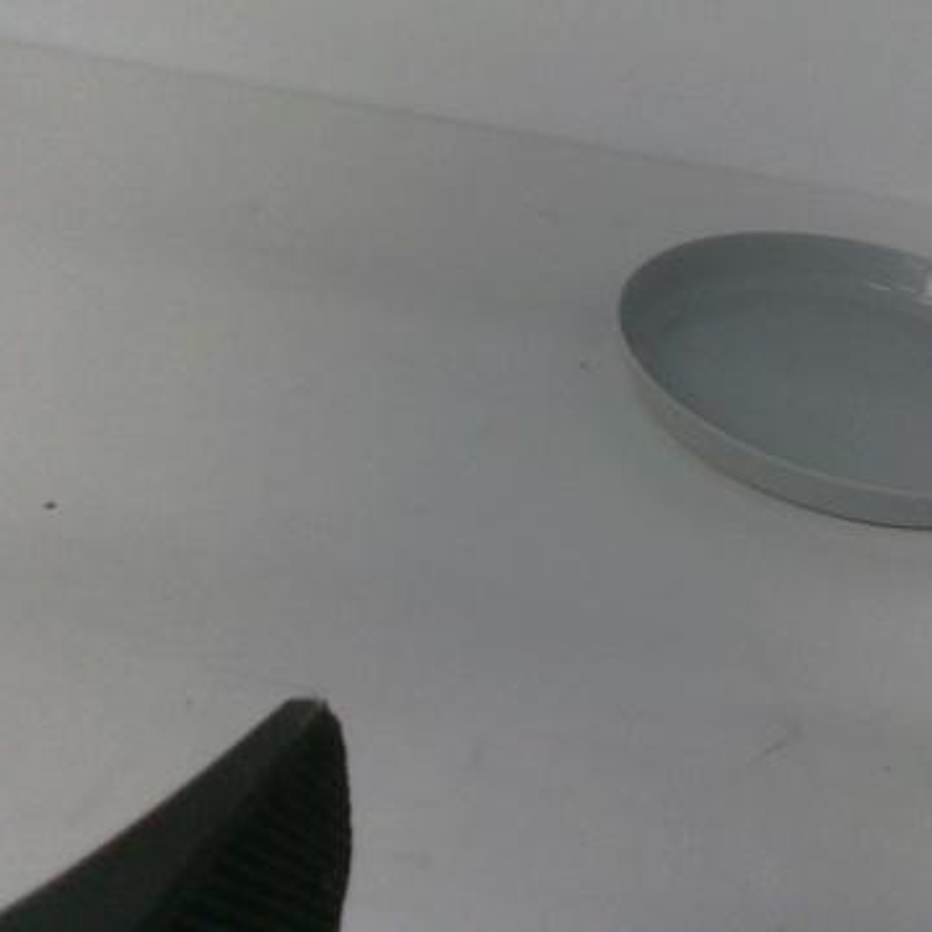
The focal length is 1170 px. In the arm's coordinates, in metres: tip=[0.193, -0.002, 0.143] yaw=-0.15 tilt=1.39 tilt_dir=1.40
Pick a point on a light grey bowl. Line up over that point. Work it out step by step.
Light grey bowl: at (850, 374)
Where the gripper would land: below the image
Error right in the image ≈ 0.101 m
Error up in the image ≈ 0.324 m
Image right, in the arm's axes = (cos(yaw), sin(yaw)) = (cos(-0.15), sin(-0.15)) = (0.989, -0.149)
Image up, in the arm's axes = (-sin(yaw), cos(yaw)) = (0.149, 0.989)
Move = error right × image right + error up × image up = 0.101 × (0.989, -0.149) + 0.324 × (0.149, 0.989) = (0.148, 0.305) m
Goal = tip + move = (0.193, -0.002) + (0.148, 0.305) = (0.341, 0.303) m
Distance to move = √(0.148² + 0.305²) = 0.339 m
Lined up before moving (within 0.02 m)? 0.339 ≥ 0.02, so no
